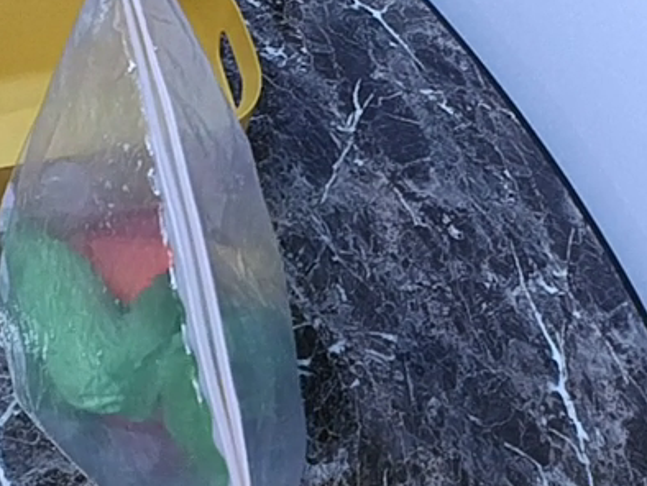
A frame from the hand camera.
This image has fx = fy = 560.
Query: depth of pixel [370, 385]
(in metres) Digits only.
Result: 0.419
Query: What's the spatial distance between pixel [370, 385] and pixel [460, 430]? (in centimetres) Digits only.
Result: 8.3
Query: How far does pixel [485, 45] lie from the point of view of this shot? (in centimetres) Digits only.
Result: 66.4
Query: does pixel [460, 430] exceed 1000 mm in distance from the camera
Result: nope
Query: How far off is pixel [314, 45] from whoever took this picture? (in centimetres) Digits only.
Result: 59.5
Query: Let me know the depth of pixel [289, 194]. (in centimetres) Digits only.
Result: 48.6
